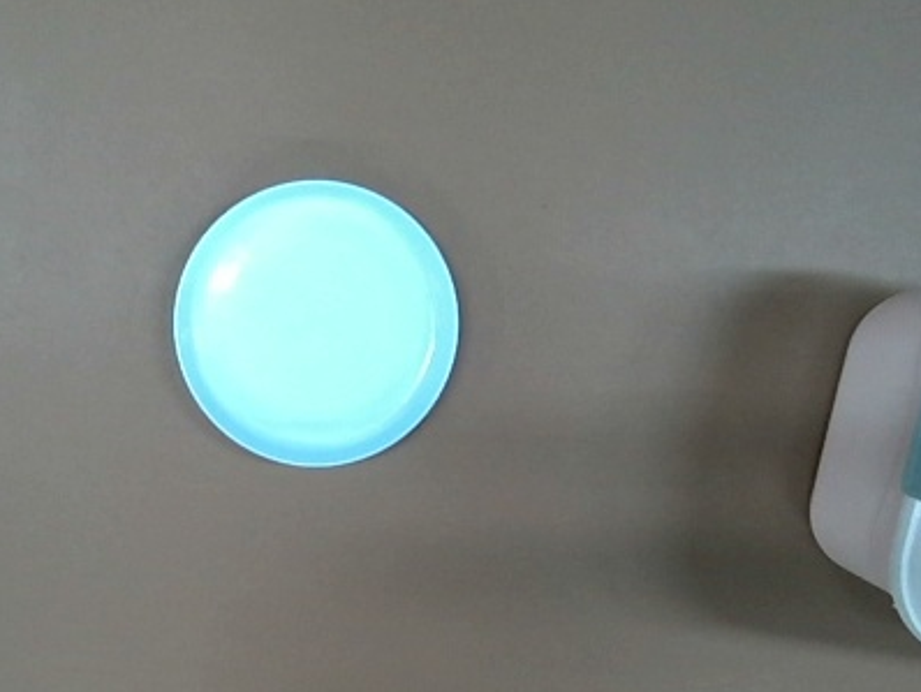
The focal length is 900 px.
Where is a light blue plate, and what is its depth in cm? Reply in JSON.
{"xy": [315, 304], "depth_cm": 59.7}
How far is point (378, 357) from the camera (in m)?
0.603
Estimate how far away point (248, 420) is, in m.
0.605
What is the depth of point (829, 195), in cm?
60.4
